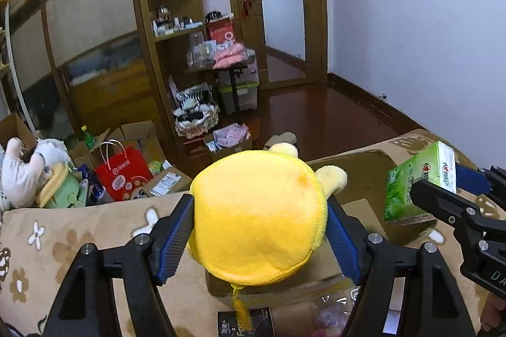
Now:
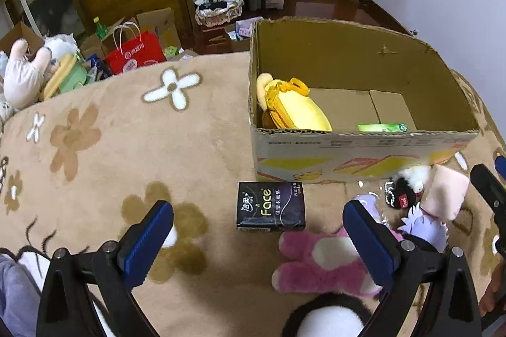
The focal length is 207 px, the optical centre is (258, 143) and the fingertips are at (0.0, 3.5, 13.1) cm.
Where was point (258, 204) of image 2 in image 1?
[234, 328]
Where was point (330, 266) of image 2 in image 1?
out of view
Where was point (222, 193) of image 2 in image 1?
[207, 319]
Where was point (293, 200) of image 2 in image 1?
[262, 323]
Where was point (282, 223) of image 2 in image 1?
out of view
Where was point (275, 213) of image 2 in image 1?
[248, 333]
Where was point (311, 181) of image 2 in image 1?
[276, 306]
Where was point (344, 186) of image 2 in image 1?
[309, 303]
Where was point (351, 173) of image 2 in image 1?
[310, 296]
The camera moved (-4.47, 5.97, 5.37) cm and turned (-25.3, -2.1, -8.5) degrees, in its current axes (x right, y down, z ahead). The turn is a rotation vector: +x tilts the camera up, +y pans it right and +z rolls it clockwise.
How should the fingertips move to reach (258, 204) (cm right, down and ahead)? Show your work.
Same point in image 1: (234, 328)
Lens distortion: too large to triangulate
Depth by eye ≈ 18.5 cm
Right of the camera ≈ 0.0 cm
Down from the camera ≈ 5.7 cm
From the fingertips = (right, down, depth) - fingertips = (0.0, 5.7, 18.5) - (0.0, 3.5, 13.1) = (0.0, 2.2, 5.4) cm
Between the fingers? no
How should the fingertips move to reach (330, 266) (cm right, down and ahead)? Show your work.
Same point in image 1: out of view, so can't triangulate
Depth by eye ≈ 14.0 cm
Right of the camera ≈ 5.9 cm
Down from the camera ≈ 10.1 cm
From the fingertips = (right, down, depth) - fingertips = (5.9, 10.1, 14.0) - (0.0, 3.5, 13.1) = (5.9, 6.6, 0.9) cm
Between the fingers? no
